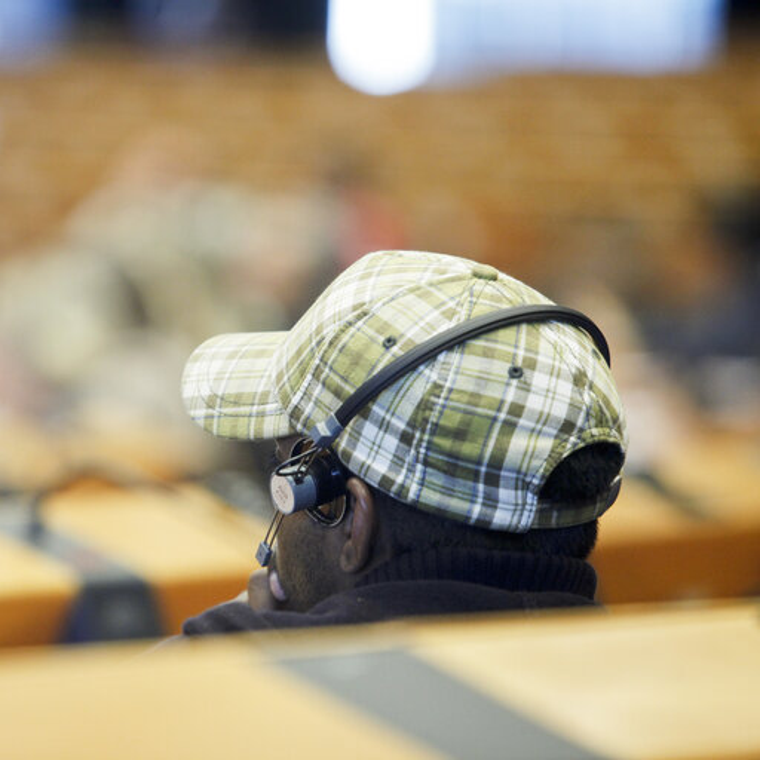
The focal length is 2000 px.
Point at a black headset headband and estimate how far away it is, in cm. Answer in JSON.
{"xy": [441, 346], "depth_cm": 112.8}
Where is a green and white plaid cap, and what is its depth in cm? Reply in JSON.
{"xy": [438, 403], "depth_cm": 113.0}
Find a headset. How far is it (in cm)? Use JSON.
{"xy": [316, 447], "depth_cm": 115.1}
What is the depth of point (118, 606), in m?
1.44
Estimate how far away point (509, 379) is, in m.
1.13
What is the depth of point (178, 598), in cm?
145.9
